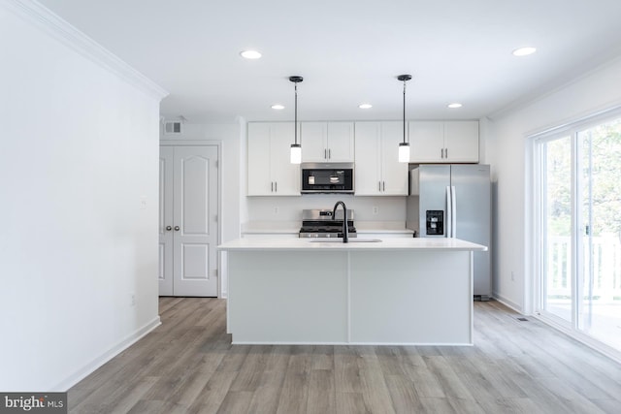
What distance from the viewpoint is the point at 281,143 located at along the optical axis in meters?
5.51

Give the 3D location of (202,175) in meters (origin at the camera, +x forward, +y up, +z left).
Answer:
(5.28, 0.40, 1.41)

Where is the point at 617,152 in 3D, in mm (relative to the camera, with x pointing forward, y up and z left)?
(3203, 430, -2430)

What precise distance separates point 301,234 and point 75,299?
292cm

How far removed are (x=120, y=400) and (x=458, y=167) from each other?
167 inches

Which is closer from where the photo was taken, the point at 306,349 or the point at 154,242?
the point at 306,349

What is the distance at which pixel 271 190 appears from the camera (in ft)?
18.1

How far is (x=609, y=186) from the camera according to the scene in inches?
130

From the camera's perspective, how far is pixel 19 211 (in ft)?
7.35

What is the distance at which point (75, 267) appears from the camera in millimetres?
2729

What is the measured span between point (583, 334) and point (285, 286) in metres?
2.61

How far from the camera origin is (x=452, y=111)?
4.95 m

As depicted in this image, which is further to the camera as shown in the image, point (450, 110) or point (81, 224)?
point (450, 110)

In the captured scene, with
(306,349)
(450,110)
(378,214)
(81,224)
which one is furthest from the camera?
(378,214)

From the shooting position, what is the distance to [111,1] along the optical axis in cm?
227

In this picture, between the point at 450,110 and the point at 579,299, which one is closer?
the point at 579,299

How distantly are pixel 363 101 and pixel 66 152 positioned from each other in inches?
115

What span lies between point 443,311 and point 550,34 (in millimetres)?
2207

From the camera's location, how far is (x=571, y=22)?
2520 mm

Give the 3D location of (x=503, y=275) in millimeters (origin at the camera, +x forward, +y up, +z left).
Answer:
(4910, -836, -2337)

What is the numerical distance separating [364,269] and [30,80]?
105 inches

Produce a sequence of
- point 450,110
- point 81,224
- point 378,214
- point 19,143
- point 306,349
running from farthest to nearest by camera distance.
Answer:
1. point 378,214
2. point 450,110
3. point 306,349
4. point 81,224
5. point 19,143

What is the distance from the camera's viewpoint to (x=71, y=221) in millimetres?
2689
